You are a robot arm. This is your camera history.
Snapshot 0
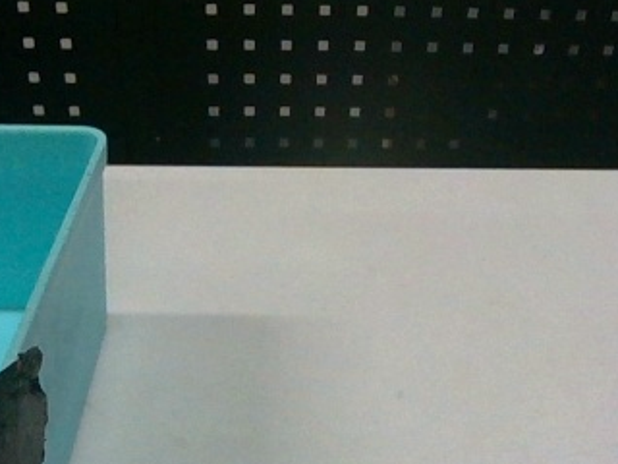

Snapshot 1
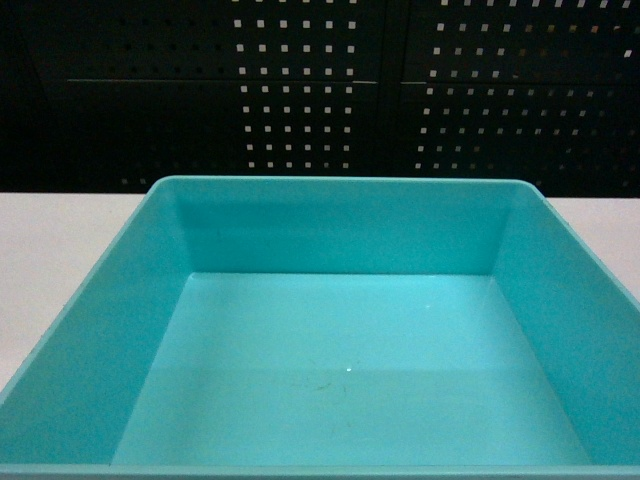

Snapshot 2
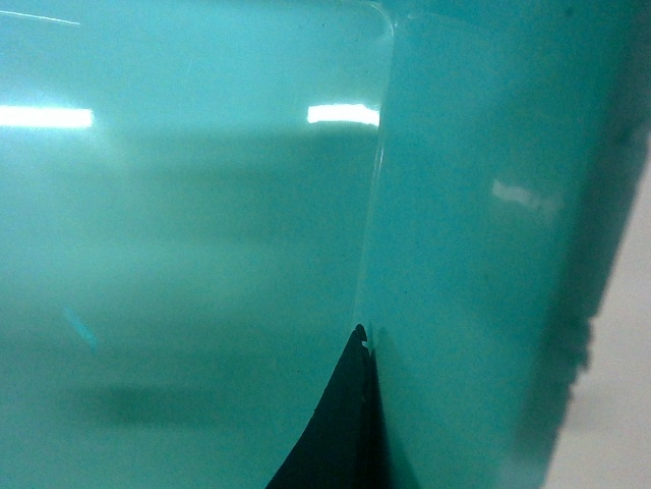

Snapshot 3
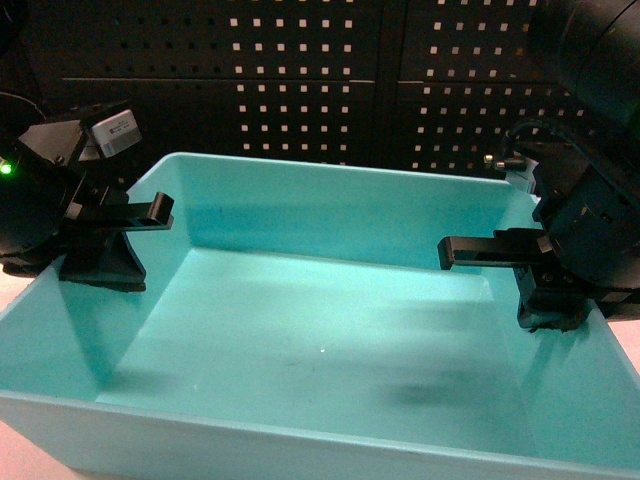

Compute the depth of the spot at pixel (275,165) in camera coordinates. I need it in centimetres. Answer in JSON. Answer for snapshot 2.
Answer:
{"value_cm": 12.6}
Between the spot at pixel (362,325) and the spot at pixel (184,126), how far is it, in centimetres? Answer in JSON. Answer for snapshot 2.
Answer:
{"value_cm": 7.8}
